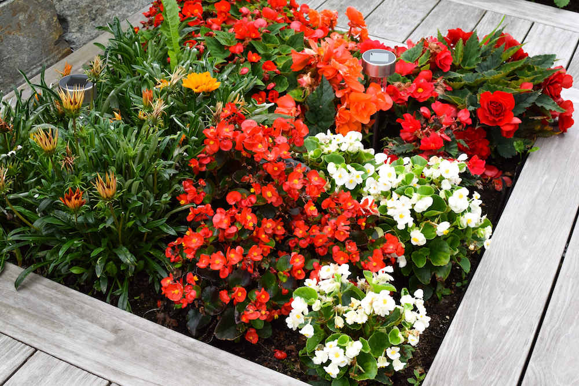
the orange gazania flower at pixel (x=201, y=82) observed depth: 148 cm
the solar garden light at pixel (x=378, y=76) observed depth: 155 cm
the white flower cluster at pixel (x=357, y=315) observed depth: 125 cm
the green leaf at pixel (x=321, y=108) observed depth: 162 cm
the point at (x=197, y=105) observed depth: 160 cm
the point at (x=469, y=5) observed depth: 235 cm
